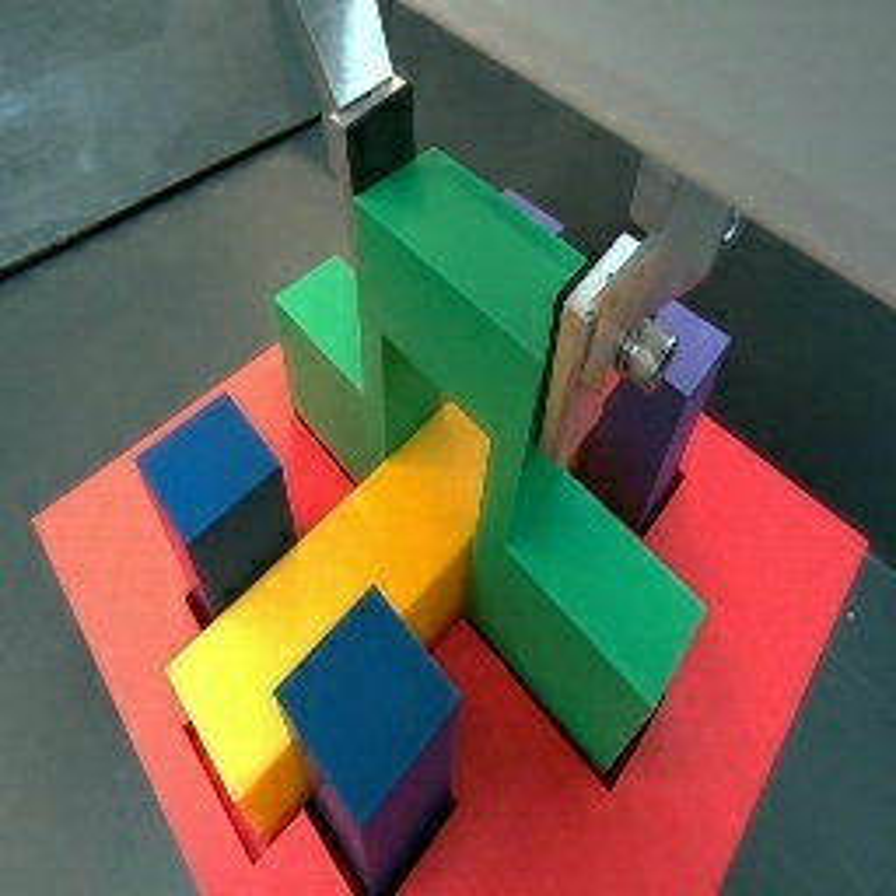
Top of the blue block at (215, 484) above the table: 10.8 cm
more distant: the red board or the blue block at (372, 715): The red board
